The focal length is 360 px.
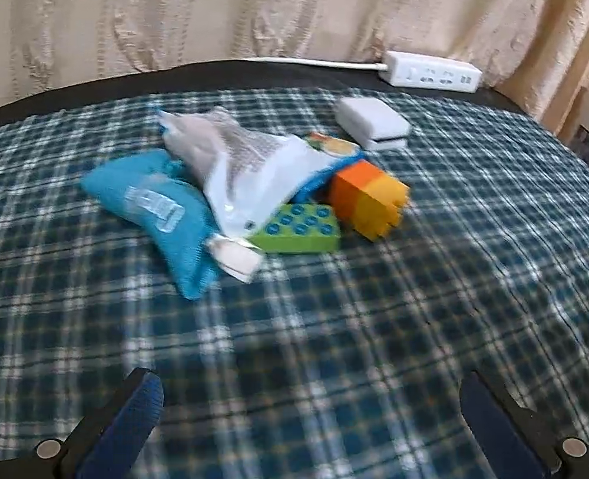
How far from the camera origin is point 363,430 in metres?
0.147

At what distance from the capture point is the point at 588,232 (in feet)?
0.946

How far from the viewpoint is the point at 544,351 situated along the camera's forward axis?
0.606ft

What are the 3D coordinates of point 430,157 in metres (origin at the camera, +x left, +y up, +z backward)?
(-0.131, 0.081, -0.329)

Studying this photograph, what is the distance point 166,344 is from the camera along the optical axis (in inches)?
6.52

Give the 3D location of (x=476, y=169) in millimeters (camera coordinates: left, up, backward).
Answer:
(-182, 74, -330)

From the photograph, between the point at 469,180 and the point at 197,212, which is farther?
the point at 469,180

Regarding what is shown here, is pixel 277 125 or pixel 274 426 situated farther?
pixel 277 125

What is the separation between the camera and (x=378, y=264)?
22.1cm

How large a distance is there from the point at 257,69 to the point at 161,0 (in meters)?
0.152

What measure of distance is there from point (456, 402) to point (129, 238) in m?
0.210

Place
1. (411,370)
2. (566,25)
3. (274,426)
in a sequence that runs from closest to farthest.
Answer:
(274,426), (411,370), (566,25)

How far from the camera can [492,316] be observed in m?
0.201

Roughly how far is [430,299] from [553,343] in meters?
0.096

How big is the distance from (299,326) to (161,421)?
0.277 feet

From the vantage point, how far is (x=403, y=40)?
461 millimetres

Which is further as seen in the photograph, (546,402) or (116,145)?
(116,145)

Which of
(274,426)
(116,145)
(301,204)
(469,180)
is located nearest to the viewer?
(274,426)

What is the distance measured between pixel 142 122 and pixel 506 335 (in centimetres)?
34.8

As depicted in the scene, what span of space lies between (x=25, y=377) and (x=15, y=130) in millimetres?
302

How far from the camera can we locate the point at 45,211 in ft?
0.725

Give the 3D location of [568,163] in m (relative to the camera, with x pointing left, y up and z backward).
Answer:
(-0.388, 0.118, -0.405)

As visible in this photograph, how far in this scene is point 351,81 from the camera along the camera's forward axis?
443mm
